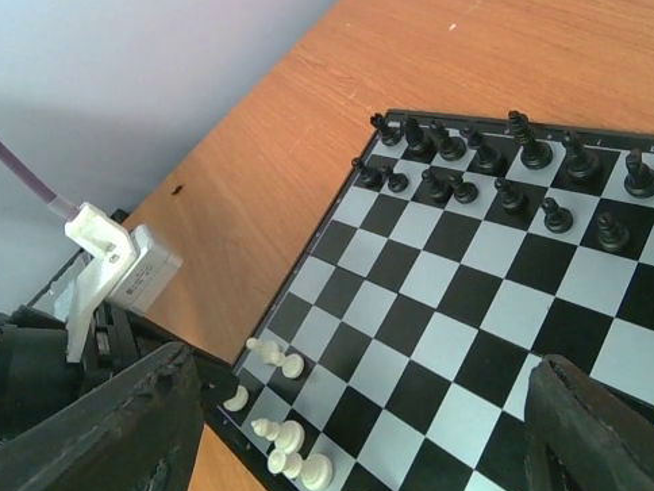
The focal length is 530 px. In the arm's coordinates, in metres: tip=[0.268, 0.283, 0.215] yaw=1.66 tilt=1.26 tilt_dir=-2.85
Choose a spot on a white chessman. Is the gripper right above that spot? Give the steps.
White chessman: pixel (287, 436)
Going straight down, the gripper lands: below the picture
Gap right in the picture ≈ -0.172 m
Gap up in the picture ≈ 0.060 m
Picture right, in the arm's axes = (cos(yaw), sin(yaw)) = (cos(1.66), sin(1.66)) = (-0.089, 0.996)
Picture up, in the arm's axes = (-sin(yaw), cos(yaw)) = (-0.996, -0.089)
Move = gap right * picture right + gap up * picture up = -0.172 * (-0.089, 0.996) + 0.060 * (-0.996, -0.089) = (-0.044, -0.177) m
Goal = tip + move = (0.268, 0.283) + (-0.044, -0.177) = (0.224, 0.106) m
Distance to move = sqrt((-0.044)^2 + (-0.177)^2) = 0.182 m
Lined up (within 0.02 m)? 0.182 >= 0.02, so no
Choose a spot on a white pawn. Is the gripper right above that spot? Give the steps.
White pawn: pixel (235, 403)
Going straight down, the gripper lands: below the picture
Gap right in the picture ≈ -0.226 m
Gap up in the picture ≈ 0.089 m
Picture right, in the arm's axes = (cos(yaw), sin(yaw)) = (cos(1.66), sin(1.66)) = (-0.089, 0.996)
Picture up, in the arm's axes = (-sin(yaw), cos(yaw)) = (-0.996, -0.089)
Move = gap right * picture right + gap up * picture up = -0.226 * (-0.089, 0.996) + 0.089 * (-0.996, -0.089) = (-0.069, -0.233) m
Goal = tip + move = (0.268, 0.283) + (-0.069, -0.233) = (0.199, 0.050) m
Distance to move = sqrt((-0.069)^2 + (-0.233)^2) = 0.243 m
Lined up (within 0.02 m)? 0.243 >= 0.02, so no
